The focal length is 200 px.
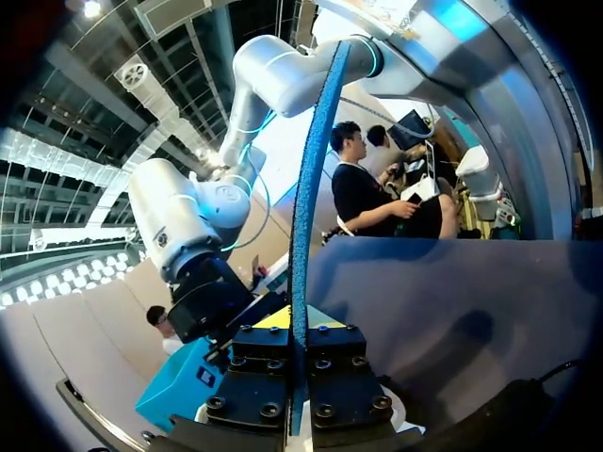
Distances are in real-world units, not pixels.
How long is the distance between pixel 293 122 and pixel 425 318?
1.783m

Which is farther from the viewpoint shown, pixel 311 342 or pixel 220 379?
pixel 220 379

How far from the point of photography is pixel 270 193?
2034mm

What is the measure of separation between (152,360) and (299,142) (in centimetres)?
265.0

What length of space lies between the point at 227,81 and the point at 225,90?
374 millimetres

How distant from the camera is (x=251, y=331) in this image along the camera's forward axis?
0.081 m

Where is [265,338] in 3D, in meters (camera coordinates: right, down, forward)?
(-0.015, 0.047, 0.076)

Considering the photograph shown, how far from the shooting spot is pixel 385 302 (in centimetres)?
33.5

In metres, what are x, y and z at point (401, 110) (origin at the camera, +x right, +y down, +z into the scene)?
(1.383, -1.629, 2.090)

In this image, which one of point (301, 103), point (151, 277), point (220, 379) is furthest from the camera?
point (151, 277)

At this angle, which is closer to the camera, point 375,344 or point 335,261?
point 375,344

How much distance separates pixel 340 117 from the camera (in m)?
2.106

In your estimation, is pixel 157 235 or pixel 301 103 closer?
pixel 157 235

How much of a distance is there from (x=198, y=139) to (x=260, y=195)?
405.8 centimetres

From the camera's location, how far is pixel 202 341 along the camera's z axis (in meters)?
0.506

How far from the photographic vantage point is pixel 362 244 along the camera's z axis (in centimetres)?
67.0

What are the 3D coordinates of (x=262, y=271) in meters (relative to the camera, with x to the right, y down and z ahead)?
(-0.354, 0.388, 1.829)

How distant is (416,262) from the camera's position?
35.4 centimetres

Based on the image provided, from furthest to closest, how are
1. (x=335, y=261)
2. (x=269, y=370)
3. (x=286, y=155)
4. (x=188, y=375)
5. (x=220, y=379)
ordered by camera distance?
(x=286, y=155) > (x=335, y=261) > (x=220, y=379) > (x=188, y=375) > (x=269, y=370)

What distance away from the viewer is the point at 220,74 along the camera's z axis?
344.2 cm

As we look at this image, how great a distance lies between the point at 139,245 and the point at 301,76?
25.290ft

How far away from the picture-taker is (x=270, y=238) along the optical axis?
227.8 centimetres

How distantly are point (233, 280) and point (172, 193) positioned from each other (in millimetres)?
138
